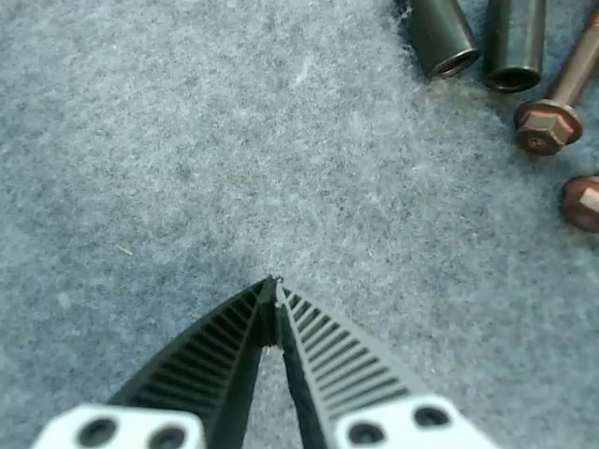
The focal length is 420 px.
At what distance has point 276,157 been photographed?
0.468ft

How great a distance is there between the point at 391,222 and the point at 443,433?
0.08 meters

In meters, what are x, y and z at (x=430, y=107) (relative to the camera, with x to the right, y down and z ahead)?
(0.045, -0.040, 0.145)

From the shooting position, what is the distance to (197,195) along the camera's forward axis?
0.14m

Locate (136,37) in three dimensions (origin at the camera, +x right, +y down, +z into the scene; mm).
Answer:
(-57, -66, 149)

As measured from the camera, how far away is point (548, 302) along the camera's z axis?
13.5 centimetres

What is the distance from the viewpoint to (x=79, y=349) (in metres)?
0.14

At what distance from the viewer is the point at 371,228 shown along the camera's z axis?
0.456 ft

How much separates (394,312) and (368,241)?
0.079 ft

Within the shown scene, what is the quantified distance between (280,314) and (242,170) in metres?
0.05

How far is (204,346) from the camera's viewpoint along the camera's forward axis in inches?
3.86

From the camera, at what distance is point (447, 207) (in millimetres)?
140

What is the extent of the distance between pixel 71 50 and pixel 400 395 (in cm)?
15.2

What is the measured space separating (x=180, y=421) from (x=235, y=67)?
0.12 metres

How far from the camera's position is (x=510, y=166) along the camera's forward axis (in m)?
0.14

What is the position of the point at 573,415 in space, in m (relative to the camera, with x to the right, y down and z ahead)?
(0.085, 0.059, 0.131)

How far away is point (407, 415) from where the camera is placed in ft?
0.24

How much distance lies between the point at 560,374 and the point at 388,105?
10.2 centimetres
